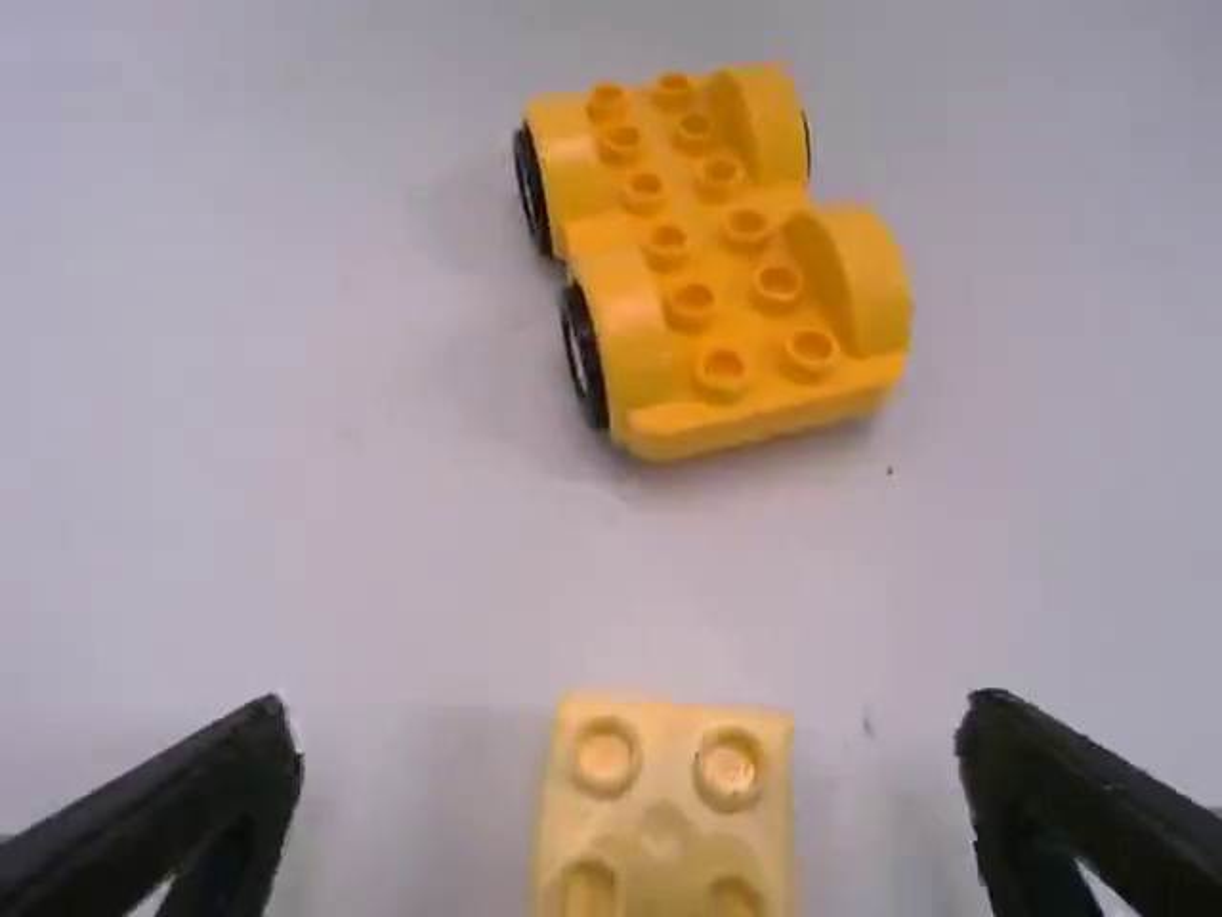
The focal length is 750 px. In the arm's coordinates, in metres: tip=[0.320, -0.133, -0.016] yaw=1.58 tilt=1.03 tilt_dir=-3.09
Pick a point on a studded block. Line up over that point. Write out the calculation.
Studded block: pixel (659, 824)
Where the gripper would land: (631, 738)
Error right in the image ~ 0.004 m
Error up in the image ~ -0.010 m
Image right, in the arm's axes = (cos(yaw), sin(yaw)) = (cos(1.58), sin(1.58)) = (-0.009, 1.000)
Image up, in the arm's axes = (-sin(yaw), cos(yaw)) = (-1.000, -0.009)
Move = error right * image right + error up * image up = 0.004 * (-0.009, 1.000) + (-0.010) * (-1.000, -0.009) = (0.010, 0.004) m
Target = tip + move = (0.320, -0.133) + (0.010, 0.004) = (0.330, -0.129) m
Distance to move = sqrt(0.010**2 + 0.004**2) = 0.011 m
Lined up to begin with (within 0.02 m)? 0.011 < 0.02, so yes
